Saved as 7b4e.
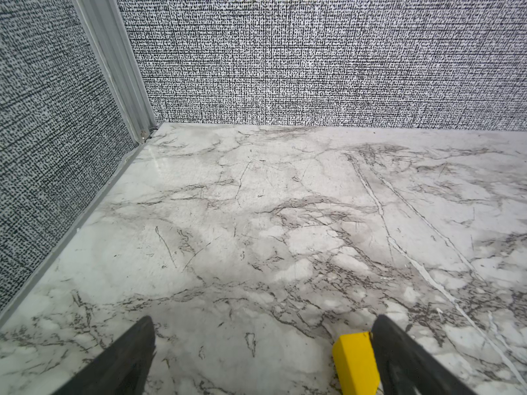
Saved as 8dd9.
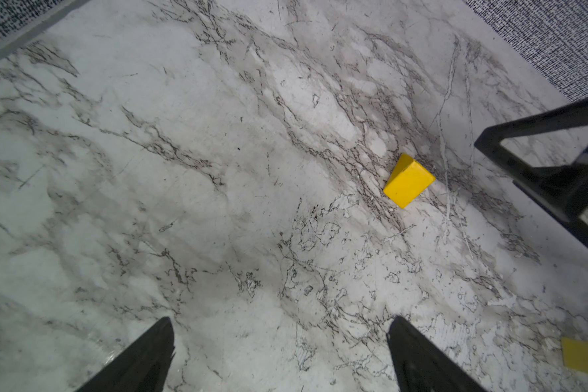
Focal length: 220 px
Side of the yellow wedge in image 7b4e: right.
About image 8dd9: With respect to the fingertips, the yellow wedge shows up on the right side of the frame.
